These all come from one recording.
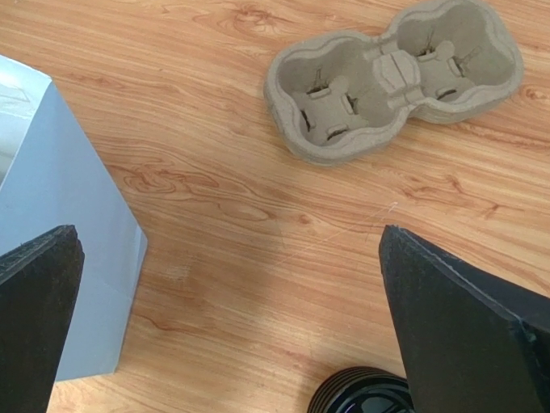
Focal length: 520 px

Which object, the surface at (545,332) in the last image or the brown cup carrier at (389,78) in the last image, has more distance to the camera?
the brown cup carrier at (389,78) in the last image
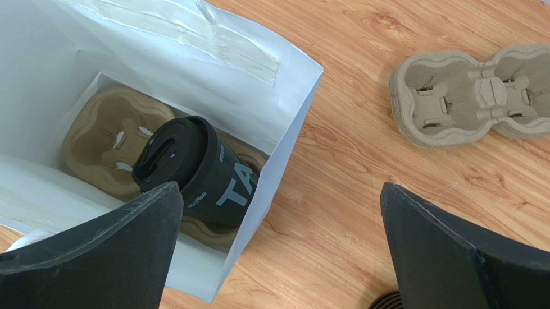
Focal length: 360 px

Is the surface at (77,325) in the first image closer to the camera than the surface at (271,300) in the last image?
yes
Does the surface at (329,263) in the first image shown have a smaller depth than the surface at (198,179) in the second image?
no
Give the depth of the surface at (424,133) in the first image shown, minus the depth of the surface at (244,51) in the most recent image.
29.3 cm
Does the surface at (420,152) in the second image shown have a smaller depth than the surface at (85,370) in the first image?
no
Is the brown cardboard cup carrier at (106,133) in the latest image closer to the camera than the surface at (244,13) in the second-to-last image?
yes
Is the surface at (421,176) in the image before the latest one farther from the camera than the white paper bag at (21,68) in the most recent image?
yes
